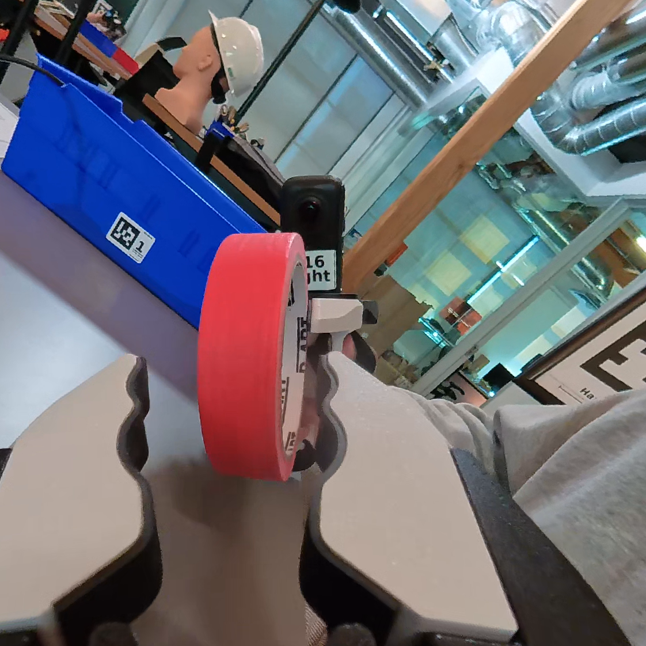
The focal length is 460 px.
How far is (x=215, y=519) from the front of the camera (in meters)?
0.24

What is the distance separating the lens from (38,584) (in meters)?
0.06

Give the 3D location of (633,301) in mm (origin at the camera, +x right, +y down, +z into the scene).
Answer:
(515, -21, 931)

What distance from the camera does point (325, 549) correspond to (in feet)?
0.22

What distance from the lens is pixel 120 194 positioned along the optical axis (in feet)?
1.36

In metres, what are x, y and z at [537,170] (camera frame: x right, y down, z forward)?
(2.080, -1.486, 5.567)

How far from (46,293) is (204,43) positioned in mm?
1644

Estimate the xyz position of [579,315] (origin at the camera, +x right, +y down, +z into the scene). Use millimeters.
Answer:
(2103, 5, 4515)

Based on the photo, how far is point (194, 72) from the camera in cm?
167.3

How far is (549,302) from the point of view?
4390mm

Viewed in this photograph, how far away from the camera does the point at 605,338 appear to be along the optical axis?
0.90m

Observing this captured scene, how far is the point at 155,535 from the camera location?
0.07 m

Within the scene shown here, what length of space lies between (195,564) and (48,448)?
0.511 feet

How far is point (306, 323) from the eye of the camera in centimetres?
22.1

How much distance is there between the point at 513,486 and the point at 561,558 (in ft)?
1.19
